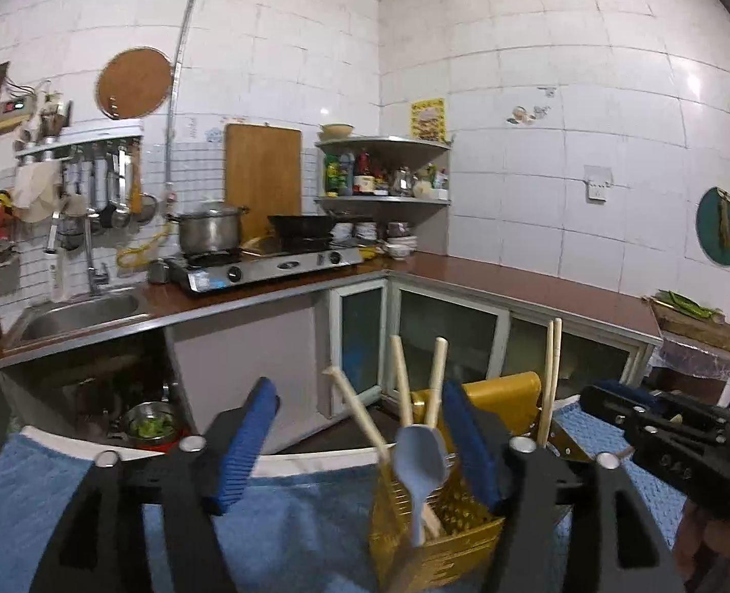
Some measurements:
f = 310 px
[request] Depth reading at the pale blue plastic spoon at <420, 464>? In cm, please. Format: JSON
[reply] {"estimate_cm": 16.5}
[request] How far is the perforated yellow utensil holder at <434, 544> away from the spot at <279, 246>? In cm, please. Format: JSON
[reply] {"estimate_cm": 128.5}
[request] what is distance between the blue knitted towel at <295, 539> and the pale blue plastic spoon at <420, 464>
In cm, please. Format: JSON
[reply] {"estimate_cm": 16.6}
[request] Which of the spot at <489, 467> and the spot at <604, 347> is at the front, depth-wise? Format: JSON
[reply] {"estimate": "spot at <489, 467>"}
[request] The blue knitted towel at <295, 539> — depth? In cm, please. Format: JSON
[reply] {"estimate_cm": 22.1}
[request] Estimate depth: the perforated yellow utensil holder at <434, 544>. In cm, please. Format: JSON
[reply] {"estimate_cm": 12.2}
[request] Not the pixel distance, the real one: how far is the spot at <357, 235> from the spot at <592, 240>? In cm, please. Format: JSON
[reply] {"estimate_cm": 126.3}
